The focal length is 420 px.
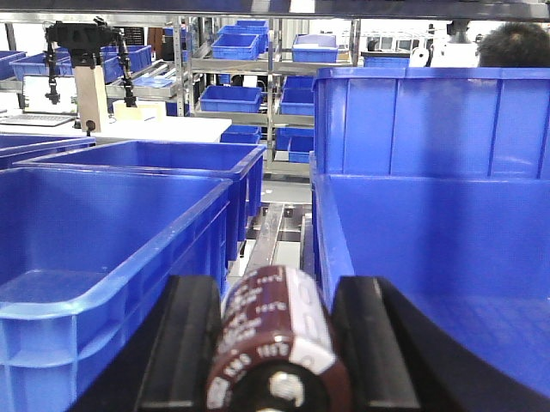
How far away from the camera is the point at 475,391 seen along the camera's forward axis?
6.9cm

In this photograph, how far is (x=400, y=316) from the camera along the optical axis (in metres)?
0.096

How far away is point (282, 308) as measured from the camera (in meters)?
0.096

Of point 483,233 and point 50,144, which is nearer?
point 483,233

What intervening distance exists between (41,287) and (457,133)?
0.599 meters

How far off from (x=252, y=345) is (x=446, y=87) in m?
0.534

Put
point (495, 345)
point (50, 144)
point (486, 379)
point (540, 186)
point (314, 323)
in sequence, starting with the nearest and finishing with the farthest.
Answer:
1. point (486, 379)
2. point (314, 323)
3. point (495, 345)
4. point (540, 186)
5. point (50, 144)

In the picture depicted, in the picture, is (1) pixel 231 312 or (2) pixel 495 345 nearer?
(1) pixel 231 312

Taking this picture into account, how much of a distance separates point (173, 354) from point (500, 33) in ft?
4.207

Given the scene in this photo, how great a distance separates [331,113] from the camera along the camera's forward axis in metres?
0.567

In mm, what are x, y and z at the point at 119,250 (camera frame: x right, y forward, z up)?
(-221, 617, -82)

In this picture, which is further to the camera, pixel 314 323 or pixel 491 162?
pixel 491 162

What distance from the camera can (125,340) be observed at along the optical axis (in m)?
0.256

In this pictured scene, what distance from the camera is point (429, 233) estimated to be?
550 mm

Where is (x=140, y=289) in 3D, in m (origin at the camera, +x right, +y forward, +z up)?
(-0.084, 0.273, -0.062)

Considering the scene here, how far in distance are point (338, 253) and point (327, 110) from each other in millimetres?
325

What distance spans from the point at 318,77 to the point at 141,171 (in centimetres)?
27.9

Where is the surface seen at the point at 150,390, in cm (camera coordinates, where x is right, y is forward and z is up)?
(-2.1, 7.4, -3.4)

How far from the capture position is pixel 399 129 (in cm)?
55.9

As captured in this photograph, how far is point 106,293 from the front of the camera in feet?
0.728

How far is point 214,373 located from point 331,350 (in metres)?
0.024

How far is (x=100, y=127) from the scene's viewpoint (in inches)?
70.05

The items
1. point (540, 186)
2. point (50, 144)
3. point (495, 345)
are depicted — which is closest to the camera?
point (495, 345)
